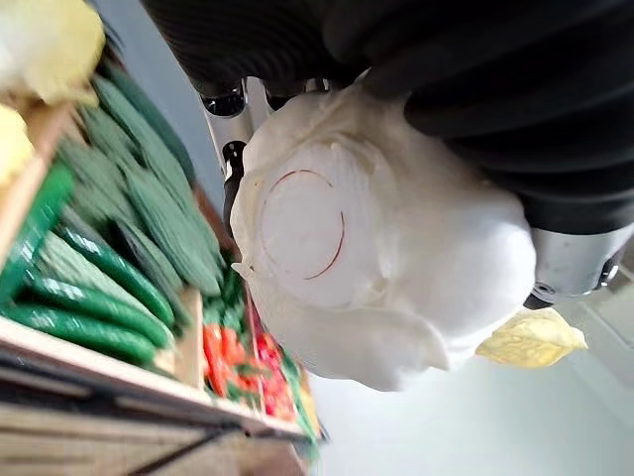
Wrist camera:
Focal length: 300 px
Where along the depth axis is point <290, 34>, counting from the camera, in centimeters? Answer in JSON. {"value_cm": 7.1}
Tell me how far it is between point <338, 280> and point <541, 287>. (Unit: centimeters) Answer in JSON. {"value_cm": 5.6}
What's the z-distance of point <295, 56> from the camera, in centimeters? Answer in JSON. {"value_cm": 7.7}
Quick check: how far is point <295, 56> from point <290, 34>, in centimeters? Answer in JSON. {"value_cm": 0.6}
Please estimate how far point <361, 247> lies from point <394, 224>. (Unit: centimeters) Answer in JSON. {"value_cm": 1.0}
